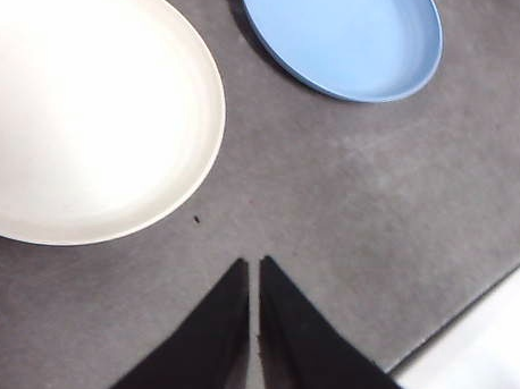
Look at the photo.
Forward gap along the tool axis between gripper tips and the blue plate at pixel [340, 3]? 39.6 centimetres
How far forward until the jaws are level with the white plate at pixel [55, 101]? 22.7 centimetres
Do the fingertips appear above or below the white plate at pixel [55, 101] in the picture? below
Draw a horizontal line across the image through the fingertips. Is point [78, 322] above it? no
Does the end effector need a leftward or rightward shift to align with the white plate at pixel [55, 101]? left
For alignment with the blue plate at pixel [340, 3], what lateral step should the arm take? 7.9 centimetres right
